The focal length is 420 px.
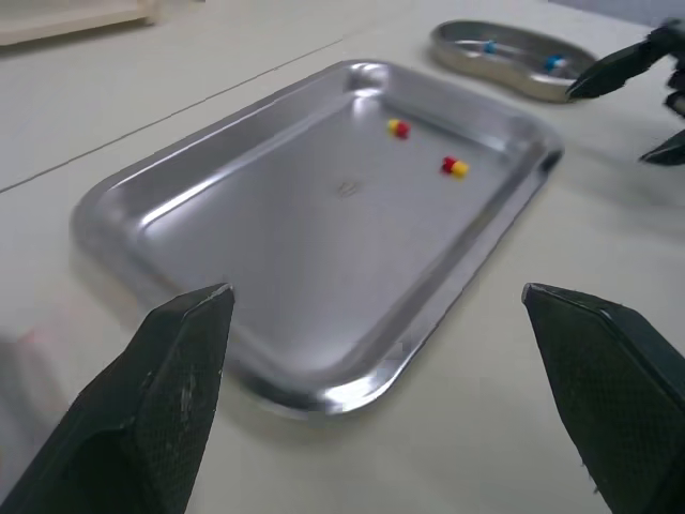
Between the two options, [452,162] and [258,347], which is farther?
[452,162]

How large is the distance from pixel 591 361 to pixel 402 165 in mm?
260

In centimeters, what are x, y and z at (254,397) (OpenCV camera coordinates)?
(-3.6, 5.5, 16.4)

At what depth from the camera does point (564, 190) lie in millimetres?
311

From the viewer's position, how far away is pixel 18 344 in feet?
0.66

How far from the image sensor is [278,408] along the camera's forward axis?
16.1cm

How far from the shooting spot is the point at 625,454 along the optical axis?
0.217ft

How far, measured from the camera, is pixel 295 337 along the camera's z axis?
0.697 ft

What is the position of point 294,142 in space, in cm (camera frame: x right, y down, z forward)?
(-4.0, -9.0, 33.2)

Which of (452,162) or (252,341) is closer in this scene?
(252,341)

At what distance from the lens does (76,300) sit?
8.70 inches

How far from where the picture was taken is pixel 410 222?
276mm

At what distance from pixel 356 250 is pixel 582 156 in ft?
0.72

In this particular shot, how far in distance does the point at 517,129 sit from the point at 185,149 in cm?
25.1

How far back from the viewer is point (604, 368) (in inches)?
2.80

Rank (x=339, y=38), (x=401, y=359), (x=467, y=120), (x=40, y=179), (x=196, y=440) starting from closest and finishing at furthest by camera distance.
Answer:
(x=196, y=440), (x=401, y=359), (x=40, y=179), (x=467, y=120), (x=339, y=38)

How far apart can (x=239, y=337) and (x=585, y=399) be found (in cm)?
16.5

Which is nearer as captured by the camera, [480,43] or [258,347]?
[258,347]

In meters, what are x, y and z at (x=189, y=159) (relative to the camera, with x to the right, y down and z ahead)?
(-0.104, -0.066, 0.279)

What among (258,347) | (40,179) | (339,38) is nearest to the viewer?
(258,347)

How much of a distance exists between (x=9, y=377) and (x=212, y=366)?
167 mm

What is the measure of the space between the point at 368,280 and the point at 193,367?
0.17 metres

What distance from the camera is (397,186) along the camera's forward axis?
30.1 centimetres
